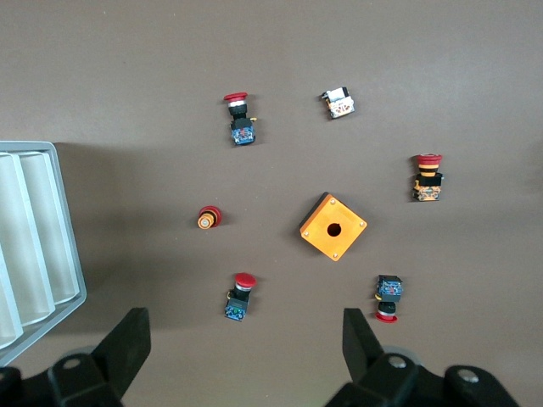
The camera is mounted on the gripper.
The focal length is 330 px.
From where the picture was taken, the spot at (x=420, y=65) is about twenty inches away.
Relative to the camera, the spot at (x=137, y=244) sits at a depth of twenty-three inches.
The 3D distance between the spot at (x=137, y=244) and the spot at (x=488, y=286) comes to twenty-five inches.
